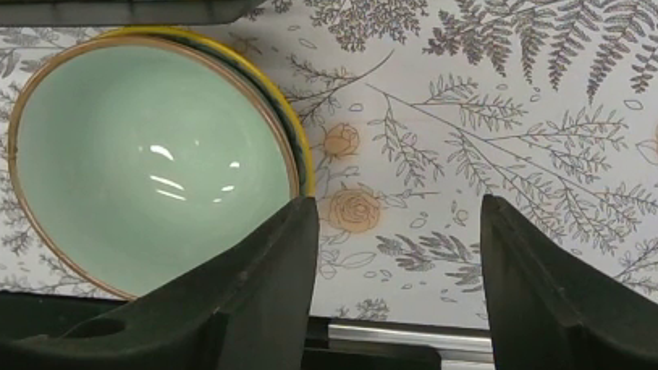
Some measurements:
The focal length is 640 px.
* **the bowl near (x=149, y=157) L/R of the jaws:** Left
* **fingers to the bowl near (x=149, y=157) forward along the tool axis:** 3.6 in
